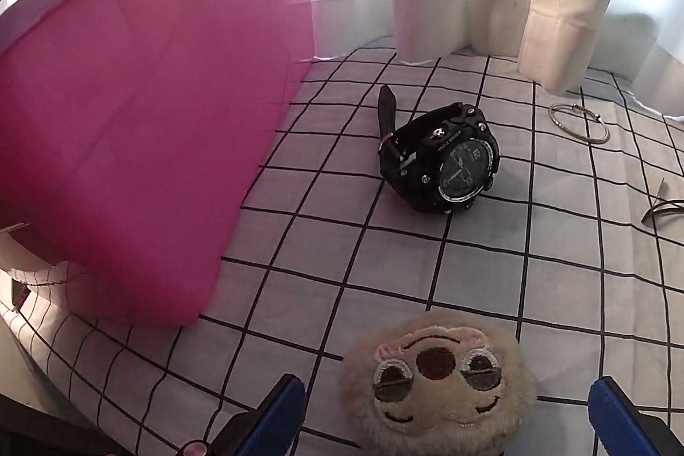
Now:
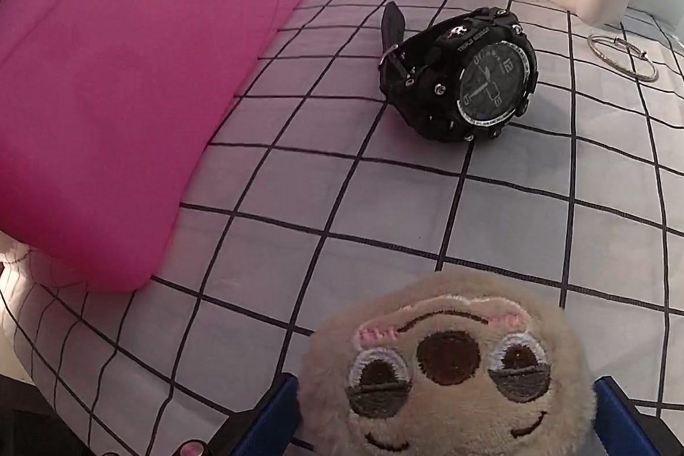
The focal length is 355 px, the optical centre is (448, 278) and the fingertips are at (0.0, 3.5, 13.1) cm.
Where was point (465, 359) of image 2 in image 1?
[445, 364]
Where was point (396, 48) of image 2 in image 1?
[391, 135]
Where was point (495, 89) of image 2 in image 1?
[467, 173]
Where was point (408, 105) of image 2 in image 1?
[402, 189]
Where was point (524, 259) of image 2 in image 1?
[489, 301]
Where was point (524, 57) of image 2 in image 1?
[488, 147]
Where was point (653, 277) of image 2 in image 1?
[591, 309]
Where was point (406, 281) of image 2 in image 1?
[406, 318]
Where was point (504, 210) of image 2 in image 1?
[474, 266]
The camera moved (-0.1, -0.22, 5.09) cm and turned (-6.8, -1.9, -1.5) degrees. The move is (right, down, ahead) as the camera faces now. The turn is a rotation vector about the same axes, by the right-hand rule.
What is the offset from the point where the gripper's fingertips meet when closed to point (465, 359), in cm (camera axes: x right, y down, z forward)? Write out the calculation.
Match in image 1: (445, 364)
Lens distortion: small
Without the rotation = (445, 364) rotated by (6.8, 1.9, 1.5) degrees = (455, 321)
Shift in y = 321 - 359 = -38 px
Pixels from centre = 321 - 278 = 43 px
Depth = (focal length * move down - pixels from centre * move ahead) / shift = (355 * (-0.22) - 43 * 5.09) / (-38) = (-78.1 - 218.87) / (-38) = -296.97 / (-38) = 7.8 cm
Right of the camera = (x - centre x) * depth / focal length = (465 - 448) * 7.8 / 355 = 0.4 cm
Down from the camera = (y - centre y) * depth / focal length = (359 - 278) * 7.8 / 355 = 1.8 cm
From the fingertips = (right, down, depth) - fingertips = (0.4, 1.8, 7.8) - (0.0, 3.5, 13.1) = (0.4, -1.7, -5.3) cm
Between the fingers? no
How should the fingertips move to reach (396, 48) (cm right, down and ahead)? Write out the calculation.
Match in image 1: (391, 135)
Lens distortion: too large to triangulate
Depth by eye: about 14.2 cm
Right of the camera: about -2.5 cm
Down from the camera: about -11.0 cm
From the fingertips = (right, down, depth) - fingertips = (-2.5, -11.0, 14.2) - (0.0, 3.5, 13.1) = (-2.5, -14.5, 1.1) cm
Between the fingers? no
